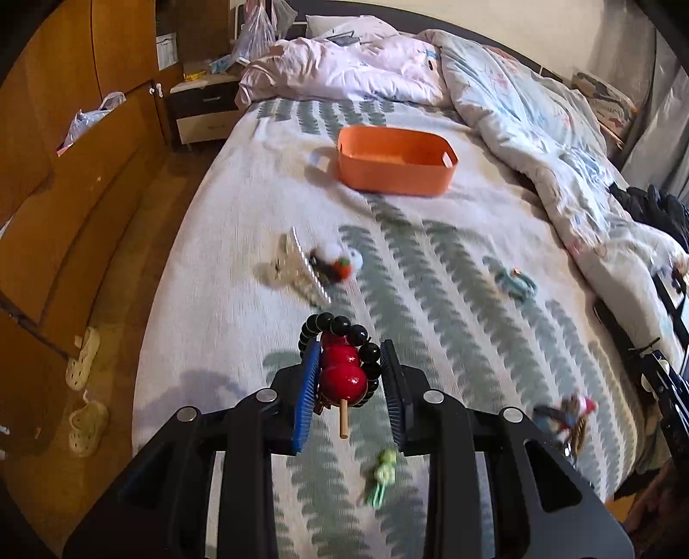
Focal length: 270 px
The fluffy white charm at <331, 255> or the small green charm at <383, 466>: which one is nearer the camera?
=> The small green charm
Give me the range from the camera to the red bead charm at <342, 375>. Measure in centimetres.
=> About 9.8 cm
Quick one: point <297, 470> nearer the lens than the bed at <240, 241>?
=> Yes
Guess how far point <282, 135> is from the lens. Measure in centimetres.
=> About 50.7 cm
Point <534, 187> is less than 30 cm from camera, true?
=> No
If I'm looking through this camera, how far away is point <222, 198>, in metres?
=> About 0.383 m
